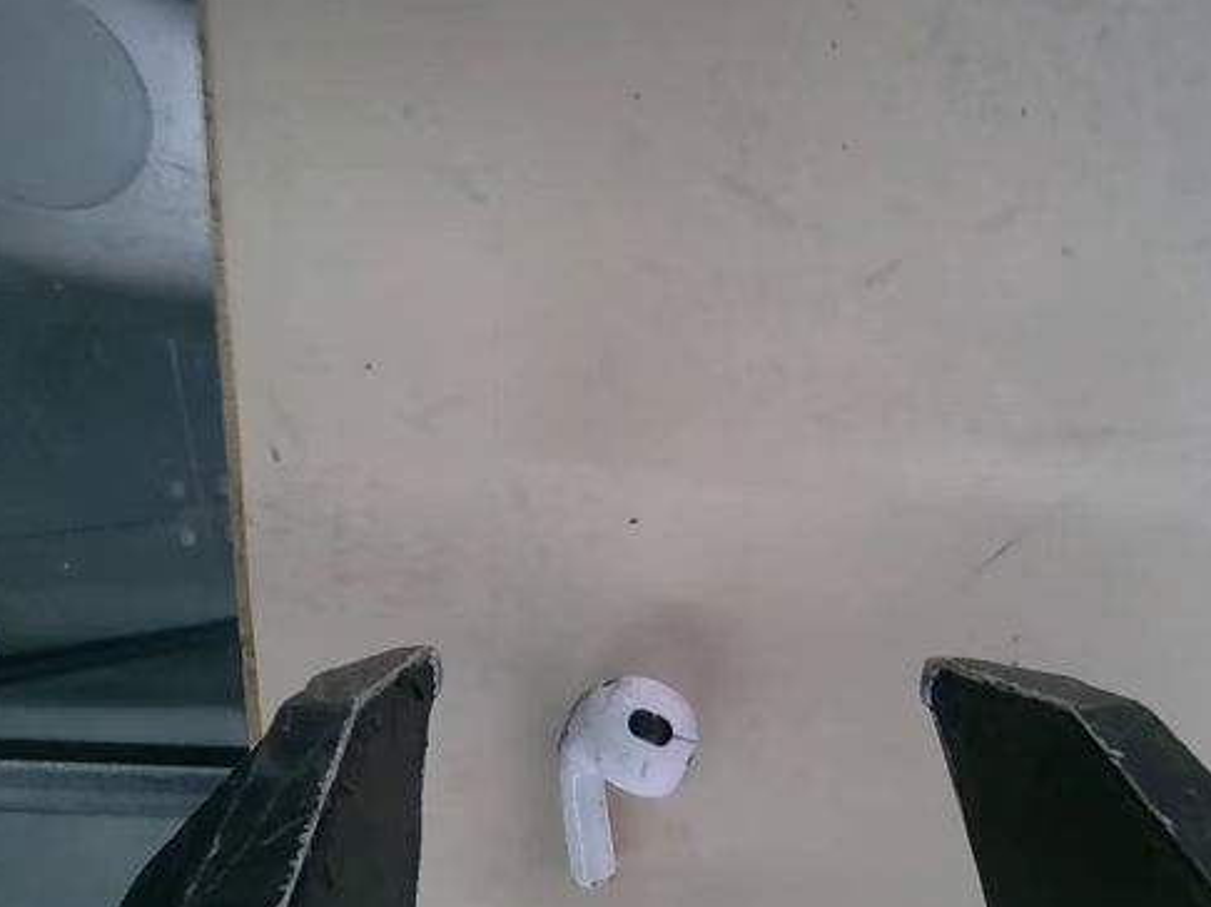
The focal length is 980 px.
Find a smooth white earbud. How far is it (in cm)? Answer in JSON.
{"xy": [631, 733], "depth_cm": 13.5}
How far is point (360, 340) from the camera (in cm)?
12.7
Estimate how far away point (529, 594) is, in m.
0.139
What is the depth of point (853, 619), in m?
0.140
